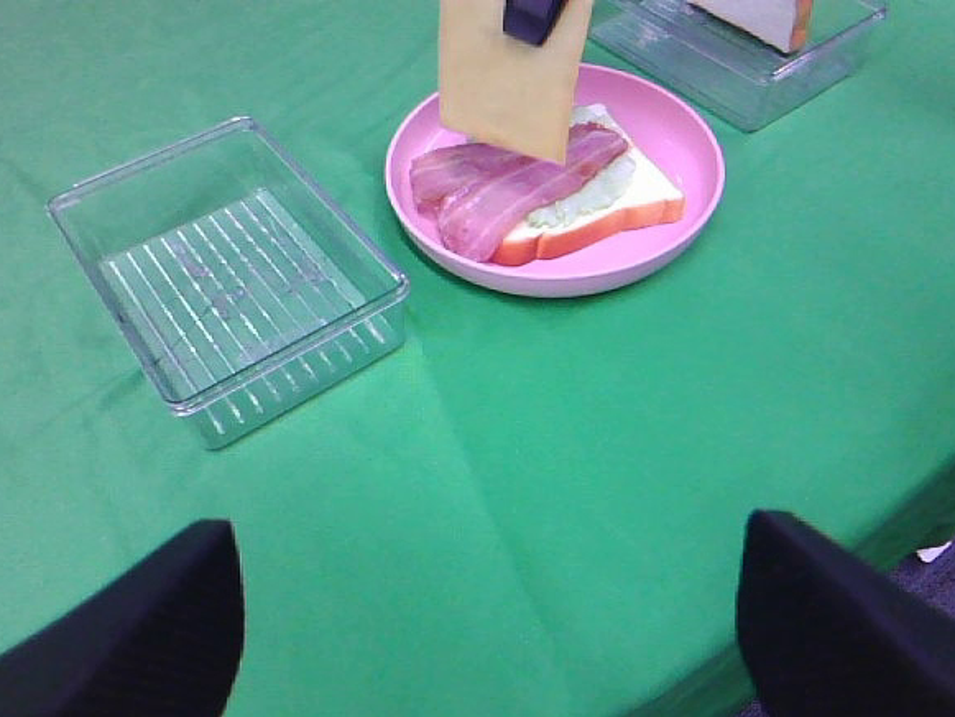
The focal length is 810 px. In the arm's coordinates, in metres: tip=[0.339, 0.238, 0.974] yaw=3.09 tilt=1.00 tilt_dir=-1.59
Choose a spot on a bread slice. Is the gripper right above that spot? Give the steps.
Bread slice: at (651, 201)
Where the gripper would land: below the picture
Gap right in the picture ~ 0.096 m
Gap up in the picture ~ 0.327 m
Picture right, in the arm's axes = (cos(yaw), sin(yaw)) = (cos(3.09), sin(3.09)) = (-0.999, 0.052)
Picture up, in the arm's axes = (-sin(yaw), cos(yaw)) = (-0.052, -0.999)
Move = gap right * picture right + gap up * picture up = 0.096 * (-0.999, 0.052) + 0.327 * (-0.052, -0.999) = (-0.113, -0.322) m
Goal = tip + move = (0.339, 0.238) + (-0.113, -0.322) = (0.226, -0.084) m
Distance to move = sqrt((-0.113)**2 + (-0.322)**2) = 0.341 m
Lined up (within 0.02 m)? 0.341 >= 0.02, so no
